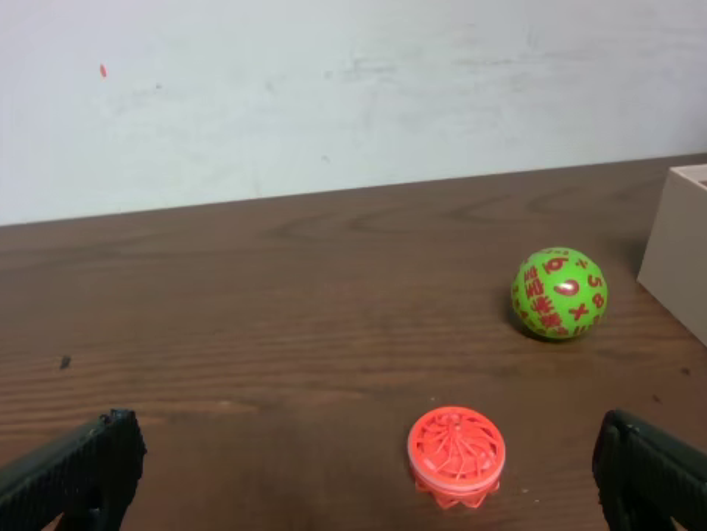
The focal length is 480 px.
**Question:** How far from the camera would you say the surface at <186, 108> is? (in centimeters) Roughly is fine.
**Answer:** 53

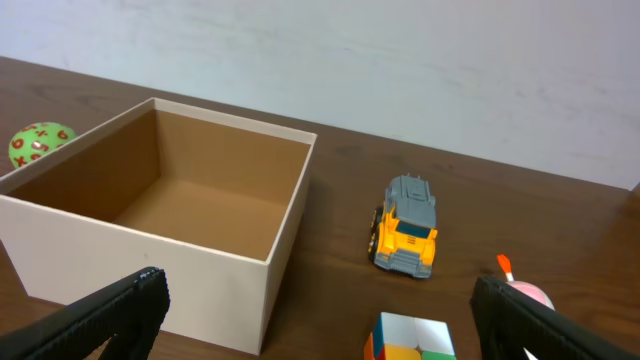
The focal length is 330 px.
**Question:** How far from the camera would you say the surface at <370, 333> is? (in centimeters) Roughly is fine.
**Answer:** 27

